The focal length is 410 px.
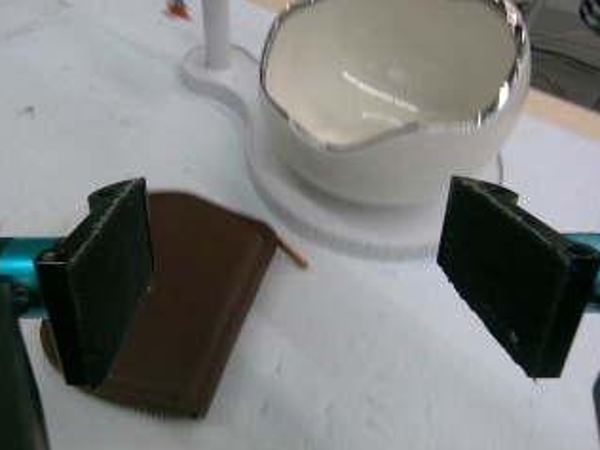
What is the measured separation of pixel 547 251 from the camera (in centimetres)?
8.0

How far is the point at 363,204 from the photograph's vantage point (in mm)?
246

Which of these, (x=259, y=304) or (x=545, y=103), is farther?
(x=545, y=103)

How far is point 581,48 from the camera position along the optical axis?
68.23 inches

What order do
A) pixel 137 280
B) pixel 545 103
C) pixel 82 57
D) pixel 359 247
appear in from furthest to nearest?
pixel 545 103
pixel 82 57
pixel 359 247
pixel 137 280

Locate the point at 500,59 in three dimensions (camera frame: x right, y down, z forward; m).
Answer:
(0.088, -0.074, 0.191)

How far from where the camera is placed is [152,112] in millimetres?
301

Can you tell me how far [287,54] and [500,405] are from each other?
0.21 m

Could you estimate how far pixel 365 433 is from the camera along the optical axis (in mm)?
181

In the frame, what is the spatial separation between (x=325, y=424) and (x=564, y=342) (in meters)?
0.12

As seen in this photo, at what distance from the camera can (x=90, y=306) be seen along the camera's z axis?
7.4cm

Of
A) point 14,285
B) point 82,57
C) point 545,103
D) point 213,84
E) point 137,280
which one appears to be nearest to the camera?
point 14,285

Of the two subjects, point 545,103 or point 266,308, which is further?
point 545,103

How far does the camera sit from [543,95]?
14.85 inches

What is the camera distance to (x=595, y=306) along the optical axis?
3.36 inches

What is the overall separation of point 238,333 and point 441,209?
0.462 ft

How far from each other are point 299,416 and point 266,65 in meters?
0.18

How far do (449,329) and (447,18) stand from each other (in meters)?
0.16

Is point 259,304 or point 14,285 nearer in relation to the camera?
point 14,285

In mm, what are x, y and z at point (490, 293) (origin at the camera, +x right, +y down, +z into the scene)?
(42, 15, 96)

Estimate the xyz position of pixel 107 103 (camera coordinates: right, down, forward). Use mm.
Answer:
(-148, -93, 304)

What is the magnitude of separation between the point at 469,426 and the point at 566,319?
13.2 centimetres

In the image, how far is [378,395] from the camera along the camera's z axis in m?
0.19
